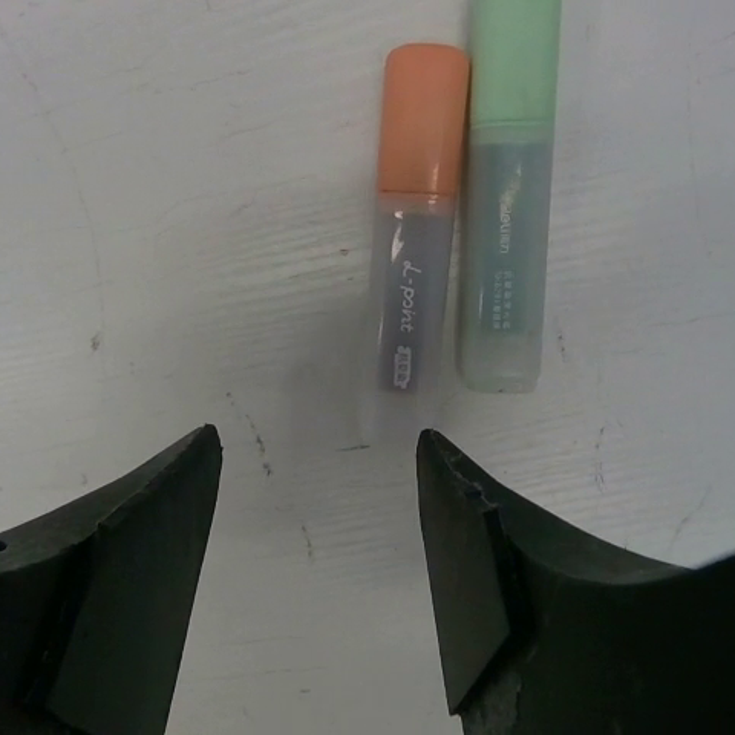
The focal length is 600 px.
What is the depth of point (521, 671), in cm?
6.8
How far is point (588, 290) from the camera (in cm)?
18.7
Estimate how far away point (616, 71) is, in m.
0.17
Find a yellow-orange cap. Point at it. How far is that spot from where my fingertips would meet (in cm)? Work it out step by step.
Where the fingertips would meet: at (316, 443), depth ≈ 14.9 cm
Yellow-orange cap: at (427, 75), depth ≈ 16.4 cm
Ahead = object depth − fingertip depth = 16.4 − 14.9 = 1.5 cm
Right of the fingertips ≈ 3.0 cm
Down from the fingertips ≈ -9.9 cm
Distance = √(ahead² + right² + down²) = √(1.5² + 3.0² + (-9.9)²) = 10.5 cm
